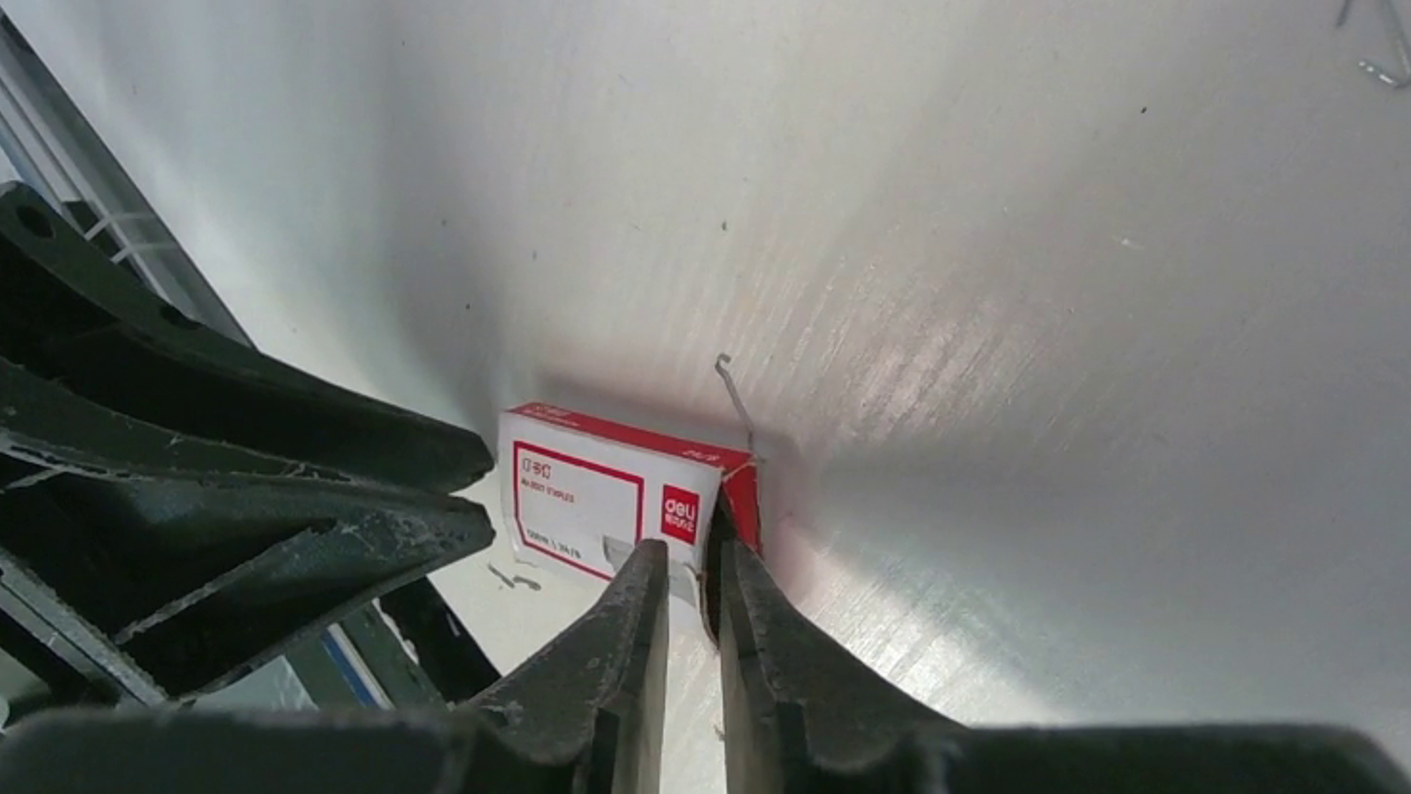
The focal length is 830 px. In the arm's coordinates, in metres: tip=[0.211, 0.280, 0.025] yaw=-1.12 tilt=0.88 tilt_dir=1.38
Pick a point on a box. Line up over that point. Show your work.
Box: pixel (608, 484)
Going straight down, the gripper lands at: (760, 520)
Gap right in the picture ≈ -0.028 m
Gap up in the picture ≈ 0.005 m
Picture right, in the arm's axes = (cos(yaw), sin(yaw)) = (cos(-1.12), sin(-1.12)) = (0.436, -0.900)
Picture up, in the arm's axes = (-sin(yaw), cos(yaw)) = (0.900, 0.436)
Move = gap right × picture right + gap up × picture up = -0.028 × (0.436, -0.900) + 0.005 × (0.900, 0.436) = (-0.008, 0.027) m
Goal = tip + move = (0.211, 0.280) + (-0.008, 0.027) = (0.203, 0.307) m
Length of the move = √((-0.008)² + 0.027²) = 0.028 m
Lined up before the move (within 0.02 m)? 0.028 ≥ 0.02, so no
